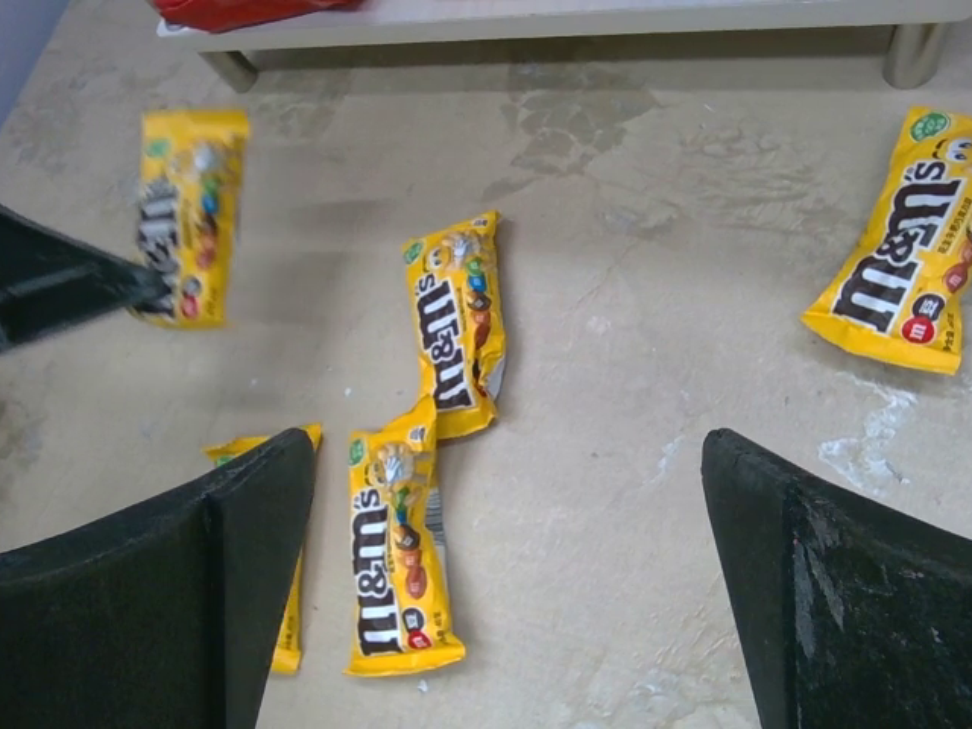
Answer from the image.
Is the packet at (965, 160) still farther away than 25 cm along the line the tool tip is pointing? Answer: No
